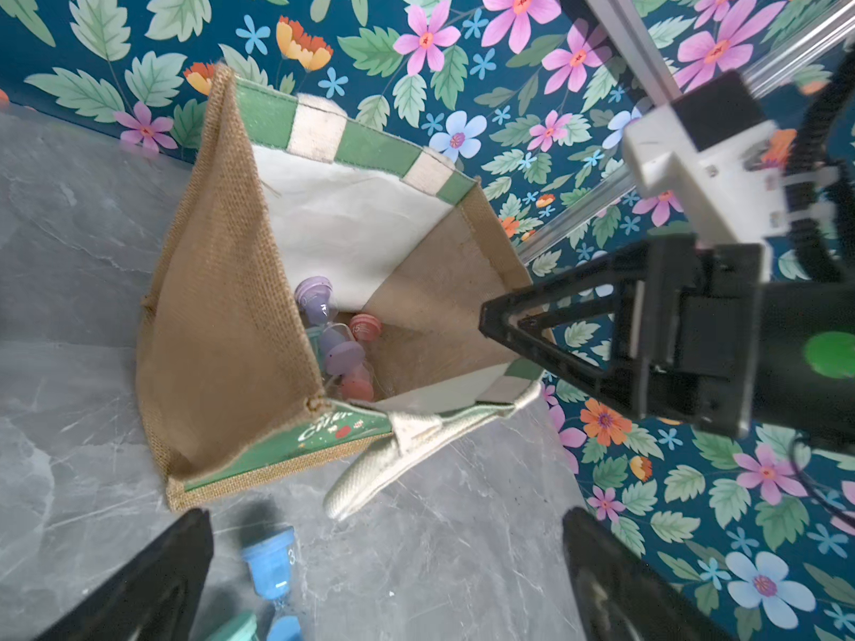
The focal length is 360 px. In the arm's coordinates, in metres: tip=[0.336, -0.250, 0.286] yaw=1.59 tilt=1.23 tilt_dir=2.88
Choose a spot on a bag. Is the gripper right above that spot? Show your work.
Bag: at (311, 196)
Where the gripper would land: (173, 587)
Offset right in the picture ~ -0.014 m (measured in the arm's xy plane; from this camera angle, the point appears right of the landing spot)
Offset up in the picture ~ 0.234 m
Picture right, in the arm's axes = (cos(yaw), sin(yaw)) = (cos(1.59), sin(1.59)) = (-0.019, 1.000)
Picture up, in the arm's axes = (-sin(yaw), cos(yaw)) = (-1.000, -0.019)
Move = offset right * picture right + offset up * picture up = -0.014 * (-0.019, 1.000) + 0.234 * (-1.000, -0.019) = (-0.234, -0.018) m
New position = tip + move = (0.336, -0.250) + (-0.234, -0.018) = (0.102, -0.268) m
Distance to move = sqrt((-0.234)**2 + (-0.018)**2) = 0.235 m
Lined up (within 0.02 m)? 0.235 >= 0.02, so no
